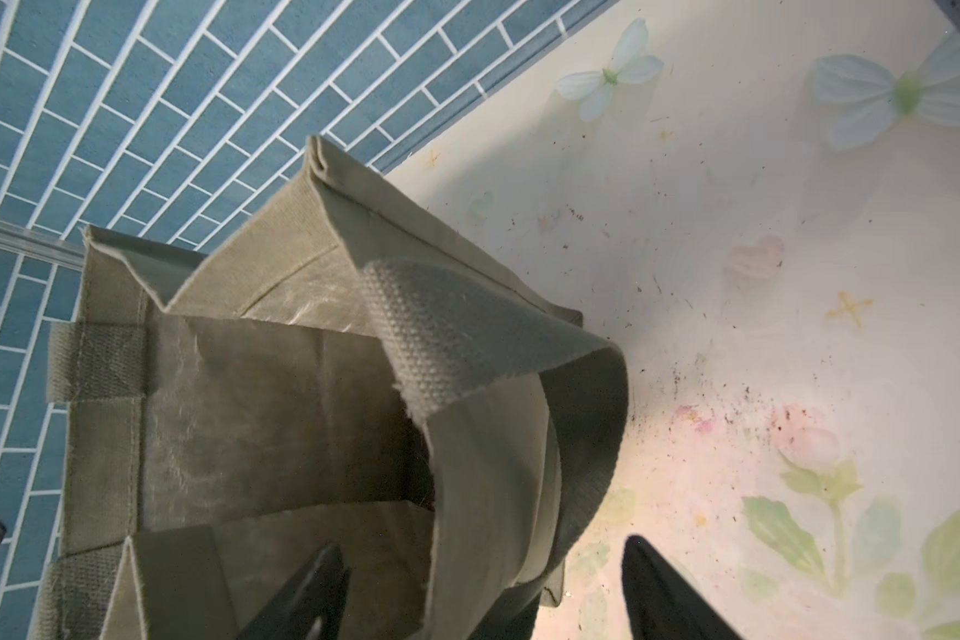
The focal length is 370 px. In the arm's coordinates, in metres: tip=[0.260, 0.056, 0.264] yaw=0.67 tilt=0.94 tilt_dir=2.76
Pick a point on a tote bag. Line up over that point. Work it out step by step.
Tote bag: pixel (260, 411)
Where the gripper would land: (474, 551)
Gap right in the picture ≈ -0.216 m
Gap up in the picture ≈ 0.054 m
Picture right, in the arm's axes = (cos(yaw), sin(yaw)) = (cos(0.67), sin(0.67)) = (0.784, 0.621)
Picture up, in the arm's axes = (-sin(yaw), cos(yaw)) = (-0.621, 0.784)
Move = gap right * picture right + gap up * picture up = -0.216 * (0.784, 0.621) + 0.054 * (-0.621, 0.784) = (-0.203, -0.092) m
New position = tip + move = (0.260, 0.056) + (-0.203, -0.092) = (0.057, -0.036) m
Length of the move = sqrt((-0.203)^2 + (-0.092)^2) = 0.223 m
Lined up before moving (within 0.02 m)? 0.223 >= 0.02, so no
